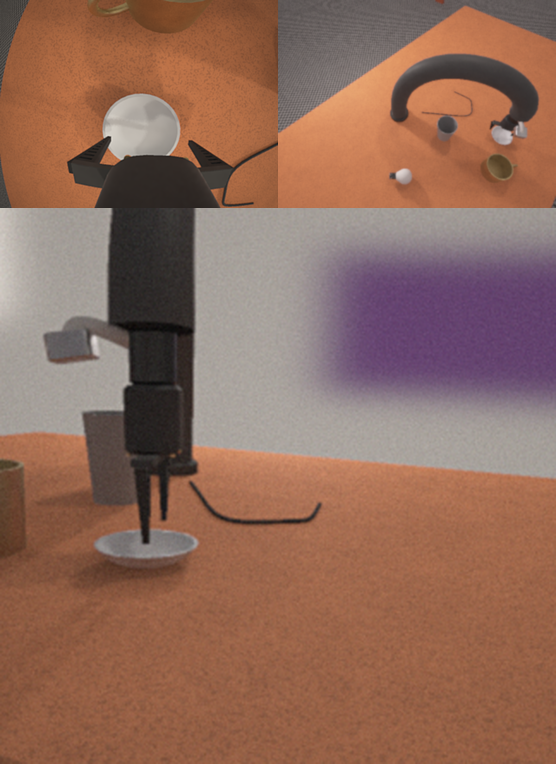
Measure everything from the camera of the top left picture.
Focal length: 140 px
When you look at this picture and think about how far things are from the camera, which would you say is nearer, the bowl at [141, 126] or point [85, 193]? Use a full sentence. Weighing the bowl at [141, 126] against point [85, 193] for camera distance, the nearer is the bowl at [141, 126].
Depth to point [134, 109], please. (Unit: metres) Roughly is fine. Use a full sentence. Along the camera's viewing axis, point [134, 109] is 0.17 metres out.
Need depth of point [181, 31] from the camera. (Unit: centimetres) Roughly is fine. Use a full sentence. Looking through the camera, point [181, 31] is about 15 centimetres away.
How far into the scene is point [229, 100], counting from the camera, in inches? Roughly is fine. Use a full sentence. Point [229, 100] sits 6 inches from the camera.
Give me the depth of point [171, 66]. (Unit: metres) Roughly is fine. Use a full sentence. The distance between the lens and point [171, 66] is 0.16 metres.
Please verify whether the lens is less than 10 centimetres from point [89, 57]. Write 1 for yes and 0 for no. 0
